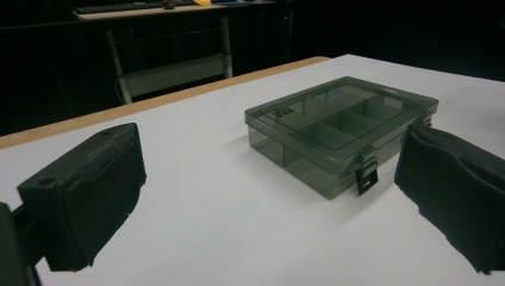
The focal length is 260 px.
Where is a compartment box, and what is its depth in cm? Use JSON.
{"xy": [326, 131], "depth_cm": 27.0}
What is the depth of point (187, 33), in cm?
192.2
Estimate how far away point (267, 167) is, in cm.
28.4
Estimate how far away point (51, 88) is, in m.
1.53
